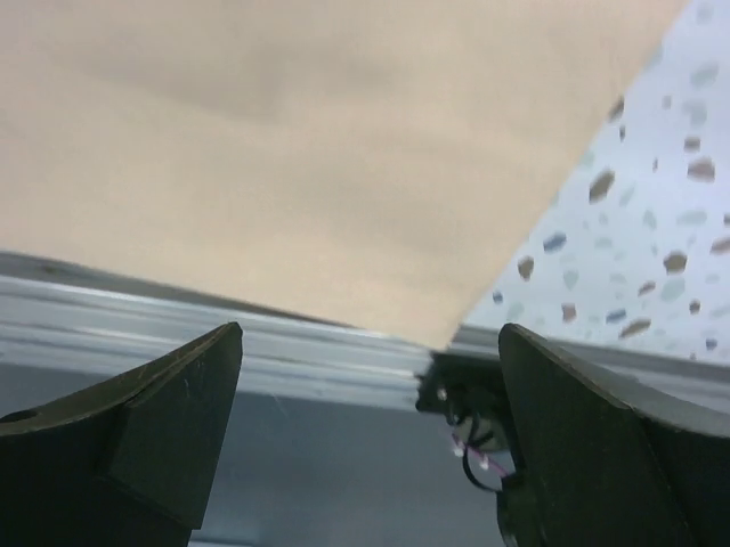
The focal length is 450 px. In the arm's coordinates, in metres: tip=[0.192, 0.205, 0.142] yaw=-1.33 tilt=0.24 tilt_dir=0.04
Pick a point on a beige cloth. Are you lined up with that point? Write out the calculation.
Beige cloth: at (338, 160)
Going straight down, the gripper lands at: (360, 171)
Offset right in the picture ≈ -0.013 m
Offset up in the picture ≈ 0.007 m
Picture right, in the arm's axes = (cos(yaw), sin(yaw)) = (cos(-1.33), sin(-1.33)) = (0.238, -0.971)
Picture up, in the arm's axes = (-sin(yaw), cos(yaw)) = (0.971, 0.238)
Move = offset right · picture right + offset up · picture up = -0.013 · (0.238, -0.971) + 0.007 · (0.971, 0.238) = (0.004, 0.014) m
Target = tip + move = (0.192, 0.205) + (0.004, 0.014) = (0.196, 0.219) m
Length of the move = √(0.004² + 0.014²) = 0.015 m
Lined up (within 0.02 m)? 0.015 < 0.02, so yes
